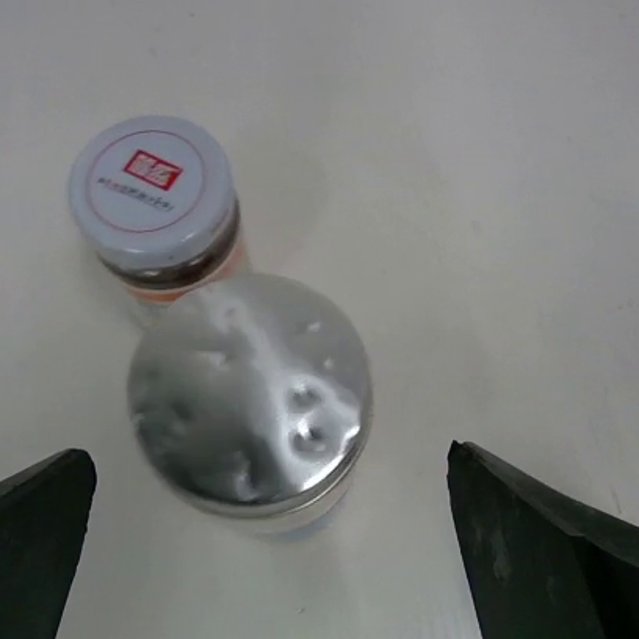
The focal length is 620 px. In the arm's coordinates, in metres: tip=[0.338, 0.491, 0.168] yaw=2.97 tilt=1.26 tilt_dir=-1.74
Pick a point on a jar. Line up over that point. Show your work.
Jar: pixel (251, 411)
Where the gripper would land: (269, 460)
Error right in the picture ~ -0.004 m
Error up in the picture ~ 0.009 m
Picture right, in the arm's axes = (cos(yaw), sin(yaw)) = (cos(2.97), sin(2.97)) = (-0.985, 0.171)
Picture up, in the arm's axes = (-sin(yaw), cos(yaw)) = (-0.171, -0.985)
Move = error right * picture right + error up * picture up = -0.004 * (-0.985, 0.171) + 0.009 * (-0.171, -0.985) = (0.002, -0.010) m
New position = tip + move = (0.338, 0.491) + (0.002, -0.010) = (0.340, 0.481) m
Distance to move = sqrt(0.002**2 + (-0.010)**2) = 0.010 m
Lined up before moving (within 0.02 m)? 0.010 < 0.02, so yes
